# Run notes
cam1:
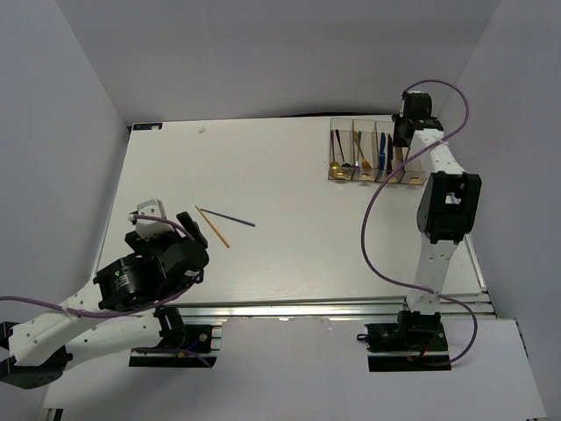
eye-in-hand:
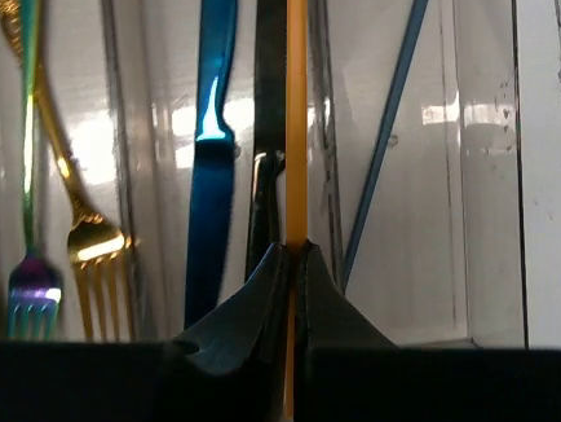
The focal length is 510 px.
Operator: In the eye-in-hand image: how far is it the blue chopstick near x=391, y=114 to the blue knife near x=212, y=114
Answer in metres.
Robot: 0.089 m
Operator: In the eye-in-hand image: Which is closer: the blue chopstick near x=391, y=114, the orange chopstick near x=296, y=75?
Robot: the orange chopstick
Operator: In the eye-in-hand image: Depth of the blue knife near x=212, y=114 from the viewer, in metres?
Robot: 0.245 m
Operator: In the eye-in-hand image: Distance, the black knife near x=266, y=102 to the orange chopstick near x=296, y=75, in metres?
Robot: 0.103 m
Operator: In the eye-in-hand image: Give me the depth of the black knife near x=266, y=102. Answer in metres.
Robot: 0.247 m
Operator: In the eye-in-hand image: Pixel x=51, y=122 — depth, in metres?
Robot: 0.247 m
